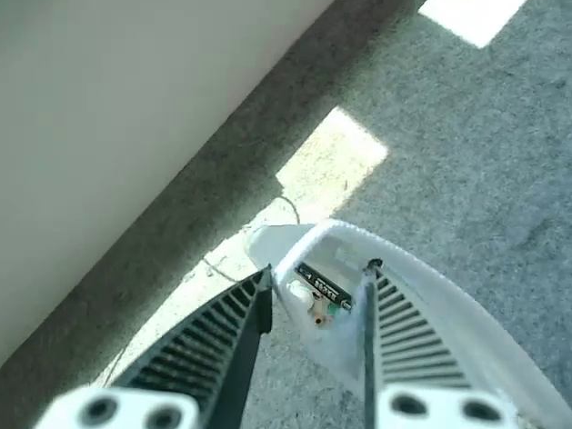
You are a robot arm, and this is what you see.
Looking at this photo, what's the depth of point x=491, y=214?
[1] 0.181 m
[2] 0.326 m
2
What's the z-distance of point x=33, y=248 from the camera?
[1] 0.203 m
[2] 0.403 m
2
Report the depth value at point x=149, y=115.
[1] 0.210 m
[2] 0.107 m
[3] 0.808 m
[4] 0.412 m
4
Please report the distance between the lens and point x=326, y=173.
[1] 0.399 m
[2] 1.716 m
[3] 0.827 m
1
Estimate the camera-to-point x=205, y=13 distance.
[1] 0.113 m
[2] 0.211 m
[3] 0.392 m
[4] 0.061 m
3
